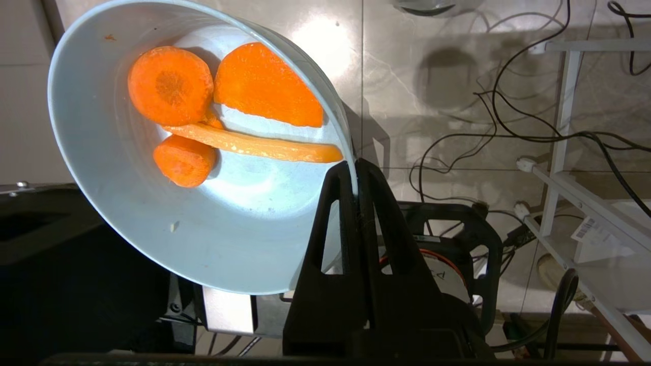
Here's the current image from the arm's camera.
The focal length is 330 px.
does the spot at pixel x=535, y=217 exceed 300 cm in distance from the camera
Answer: Nope.
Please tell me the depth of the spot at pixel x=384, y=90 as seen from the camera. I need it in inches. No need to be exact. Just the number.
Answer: 40
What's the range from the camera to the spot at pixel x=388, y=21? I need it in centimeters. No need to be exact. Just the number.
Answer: 96
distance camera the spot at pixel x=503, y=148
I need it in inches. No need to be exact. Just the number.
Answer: 41
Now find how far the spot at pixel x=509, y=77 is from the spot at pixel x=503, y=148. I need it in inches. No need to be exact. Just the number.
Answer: 9
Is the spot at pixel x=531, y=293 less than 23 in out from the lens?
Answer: Nope.
